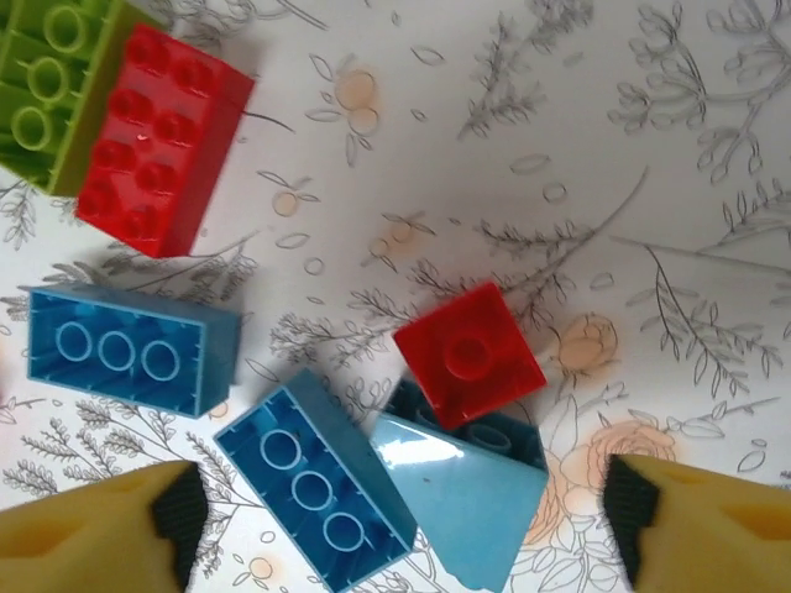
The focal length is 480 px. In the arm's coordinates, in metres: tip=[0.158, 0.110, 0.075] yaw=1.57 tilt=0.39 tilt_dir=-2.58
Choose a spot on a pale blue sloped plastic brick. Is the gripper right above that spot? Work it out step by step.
Pale blue sloped plastic brick: pixel (460, 493)
Where the gripper would land: (435, 407)
Offset right in the image ≈ 0.008 m
Offset up in the image ≈ -0.021 m
Image right, in the arm's axes = (cos(yaw), sin(yaw)) = (cos(1.57), sin(1.57)) = (0.001, 1.000)
Image up, in the arm's axes = (-sin(yaw), cos(yaw)) = (-1.000, 0.001)
Move = offset right × image right + offset up × image up = 0.008 × (0.001, 1.000) + (-0.021) × (-1.000, 0.001) = (0.021, 0.008) m
Target = tip + move = (0.158, 0.110) + (0.021, 0.008) = (0.179, 0.118) m
Distance to move = √(0.021² + 0.008²) = 0.022 m
Lined up (within 0.02 m)? 0.022 ≥ 0.02, so no
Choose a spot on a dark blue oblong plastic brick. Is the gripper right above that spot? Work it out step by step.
Dark blue oblong plastic brick: pixel (315, 488)
Where the gripper would land: (435, 407)
Offset right in the image ≈ -0.039 m
Offset up in the image ≈ -0.031 m
Image right, in the arm's axes = (cos(yaw), sin(yaw)) = (cos(1.57), sin(1.57)) = (0.001, 1.000)
Image up, in the arm's axes = (-sin(yaw), cos(yaw)) = (-1.000, 0.001)
Move = offset right × image right + offset up × image up = -0.039 × (0.001, 1.000) + (-0.031) × (-1.000, 0.001) = (0.031, -0.039) m
Target = tip + move = (0.158, 0.110) + (0.031, -0.039) = (0.189, 0.071) m
Distance to move = √(0.031² + (-0.039)²) = 0.050 m
Lined up (within 0.02 m)? 0.050 ≥ 0.02, so no
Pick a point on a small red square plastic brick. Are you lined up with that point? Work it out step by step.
Small red square plastic brick: pixel (471, 351)
Where the gripper would land: (435, 407)
Offset right in the image ≈ 0.010 m
Offset up in the image ≈ 0.016 m
Image right, in the arm's axes = (cos(yaw), sin(yaw)) = (cos(1.57), sin(1.57)) = (0.001, 1.000)
Image up, in the arm's axes = (-sin(yaw), cos(yaw)) = (-1.000, 0.001)
Move = offset right × image right + offset up × image up = 0.010 × (0.001, 1.000) + 0.016 × (-1.000, 0.001) = (-0.016, 0.010) m
Target = tip + move = (0.158, 0.110) + (-0.016, 0.010) = (0.142, 0.120) m
Distance to move = √((-0.016)² + 0.010²) = 0.019 m
Lined up (within 0.02 m)? 0.019 < 0.02, so yes
